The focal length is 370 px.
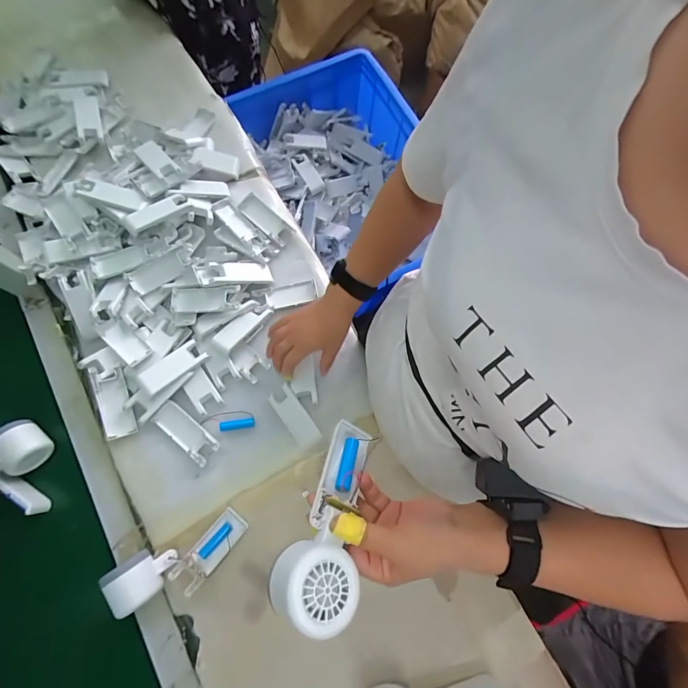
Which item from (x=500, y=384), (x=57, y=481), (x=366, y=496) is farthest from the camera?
(x=57, y=481)

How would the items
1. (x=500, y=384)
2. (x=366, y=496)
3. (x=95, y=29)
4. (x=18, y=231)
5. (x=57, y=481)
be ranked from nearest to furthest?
1. (x=500, y=384)
2. (x=366, y=496)
3. (x=57, y=481)
4. (x=18, y=231)
5. (x=95, y=29)

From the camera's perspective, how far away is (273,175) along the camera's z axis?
0.82 m

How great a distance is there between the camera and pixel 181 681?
0.46 metres

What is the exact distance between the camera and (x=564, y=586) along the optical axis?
293 mm

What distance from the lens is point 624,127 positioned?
165 mm

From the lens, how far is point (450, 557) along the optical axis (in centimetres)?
29.1

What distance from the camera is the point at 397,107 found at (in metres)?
0.79

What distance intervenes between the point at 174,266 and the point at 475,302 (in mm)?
477

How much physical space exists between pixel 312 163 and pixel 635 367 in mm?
824

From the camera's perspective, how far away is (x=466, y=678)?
0.47m

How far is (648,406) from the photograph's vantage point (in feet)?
0.58

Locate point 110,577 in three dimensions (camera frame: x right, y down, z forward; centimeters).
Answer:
(-28.1, 28.1, 44.4)

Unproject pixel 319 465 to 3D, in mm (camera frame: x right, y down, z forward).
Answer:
(-36, 179, 544)

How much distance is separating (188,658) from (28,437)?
35.1 centimetres

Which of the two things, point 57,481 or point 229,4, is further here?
point 229,4

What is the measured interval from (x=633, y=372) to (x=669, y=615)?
0.24 metres

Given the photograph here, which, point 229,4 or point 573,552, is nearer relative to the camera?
point 573,552

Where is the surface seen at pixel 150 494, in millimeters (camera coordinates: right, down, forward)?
(-268, 208, 509)

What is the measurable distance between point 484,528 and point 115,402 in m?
0.49

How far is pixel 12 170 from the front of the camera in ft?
1.95

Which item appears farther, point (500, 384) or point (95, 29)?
point (95, 29)

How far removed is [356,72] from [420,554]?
3.075 feet
